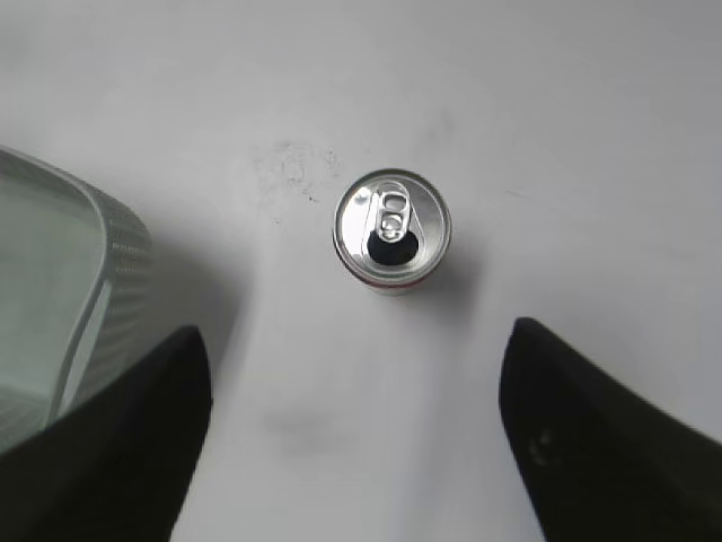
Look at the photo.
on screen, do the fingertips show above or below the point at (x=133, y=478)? above
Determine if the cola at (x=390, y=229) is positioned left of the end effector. no
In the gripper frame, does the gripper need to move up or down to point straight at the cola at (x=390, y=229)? down
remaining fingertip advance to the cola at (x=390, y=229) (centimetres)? 13.2 centimetres
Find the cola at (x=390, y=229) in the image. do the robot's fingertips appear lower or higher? lower
